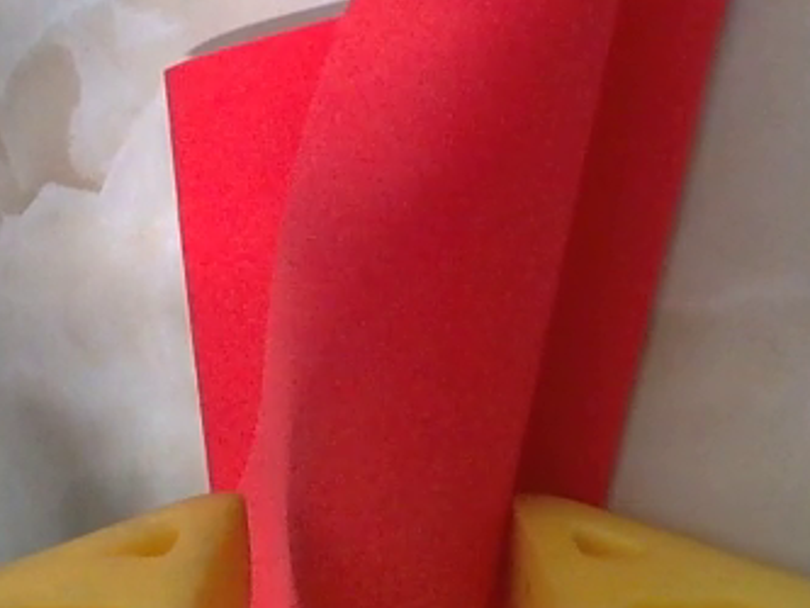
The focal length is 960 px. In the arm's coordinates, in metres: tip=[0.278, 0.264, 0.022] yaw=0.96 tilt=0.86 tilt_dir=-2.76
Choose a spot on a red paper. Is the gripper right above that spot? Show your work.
Red paper: pixel (424, 222)
Where the gripper would land: (381, 544)
Error right in the image ~ 0.009 m
Error up in the image ~ 0.032 m
Image right, in the arm's axes = (cos(yaw), sin(yaw)) = (cos(0.96), sin(0.96)) = (0.574, 0.819)
Image up, in the arm's axes = (-sin(yaw), cos(yaw)) = (-0.819, 0.574)
Move = error right * image right + error up * image up = 0.009 * (0.574, 0.819) + 0.032 * (-0.819, 0.574) = (-0.021, 0.026) m
Goal = tip + move = (0.278, 0.264) + (-0.021, 0.026) = (0.257, 0.290) m
Length of the move = sqrt((-0.021)**2 + 0.026**2) = 0.033 m
Lined up (within 0.02 m)? 0.033 >= 0.02, so no
